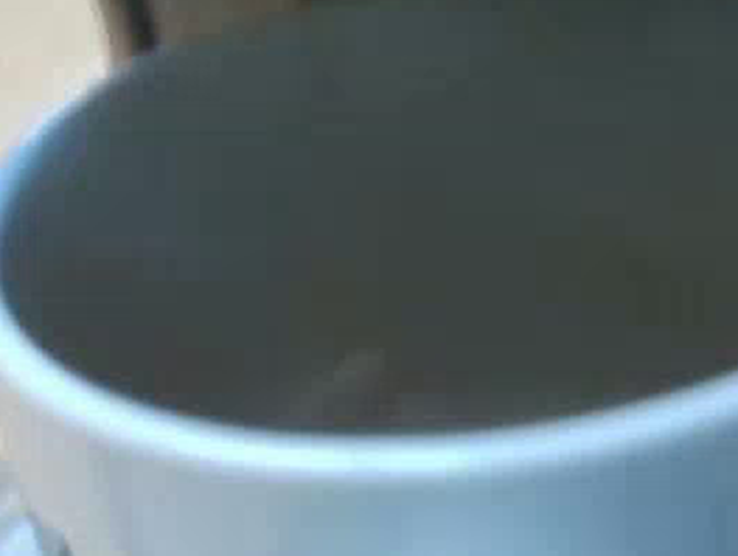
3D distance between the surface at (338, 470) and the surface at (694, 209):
8.1cm
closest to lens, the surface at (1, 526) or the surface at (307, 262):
the surface at (307, 262)
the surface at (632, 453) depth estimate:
10.8cm
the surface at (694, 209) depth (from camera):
18.0cm
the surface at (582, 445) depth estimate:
10.8cm
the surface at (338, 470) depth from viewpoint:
11.1cm
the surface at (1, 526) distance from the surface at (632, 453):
18.0cm
